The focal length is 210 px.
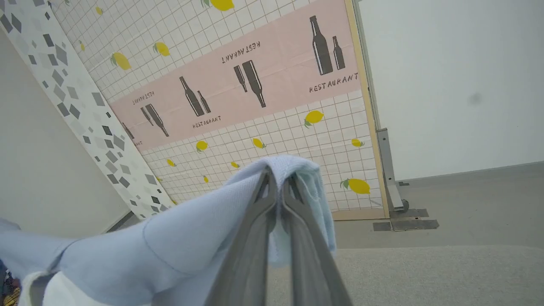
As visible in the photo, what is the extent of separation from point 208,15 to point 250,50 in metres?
0.202

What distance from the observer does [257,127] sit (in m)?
0.932

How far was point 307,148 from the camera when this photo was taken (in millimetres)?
906

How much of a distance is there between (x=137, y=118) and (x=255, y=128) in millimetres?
694

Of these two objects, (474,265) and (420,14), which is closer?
(474,265)

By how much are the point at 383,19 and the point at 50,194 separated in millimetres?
2402

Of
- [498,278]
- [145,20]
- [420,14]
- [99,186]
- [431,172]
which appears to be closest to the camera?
[498,278]

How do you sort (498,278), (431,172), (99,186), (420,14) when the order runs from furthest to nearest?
(99,186) → (431,172) → (420,14) → (498,278)

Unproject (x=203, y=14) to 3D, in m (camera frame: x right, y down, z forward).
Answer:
(-0.256, -0.514, 0.771)

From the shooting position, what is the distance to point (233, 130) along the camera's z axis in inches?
38.46

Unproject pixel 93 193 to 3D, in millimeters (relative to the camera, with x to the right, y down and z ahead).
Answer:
(-1561, 364, 1780)

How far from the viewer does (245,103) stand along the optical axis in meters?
0.896

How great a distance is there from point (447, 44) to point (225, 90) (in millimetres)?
862

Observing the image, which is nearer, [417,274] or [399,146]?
[417,274]

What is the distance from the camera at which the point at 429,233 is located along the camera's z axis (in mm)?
801

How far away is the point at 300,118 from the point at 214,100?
0.392m

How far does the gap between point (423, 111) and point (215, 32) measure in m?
0.898

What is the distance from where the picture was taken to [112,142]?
51.06 inches

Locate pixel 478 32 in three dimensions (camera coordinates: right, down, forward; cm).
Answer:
(72.1, -41.9, 69.0)

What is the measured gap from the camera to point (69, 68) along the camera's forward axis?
1.104m

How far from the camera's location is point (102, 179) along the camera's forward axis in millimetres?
1843

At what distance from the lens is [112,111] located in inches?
45.67

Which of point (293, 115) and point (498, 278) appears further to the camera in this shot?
point (293, 115)
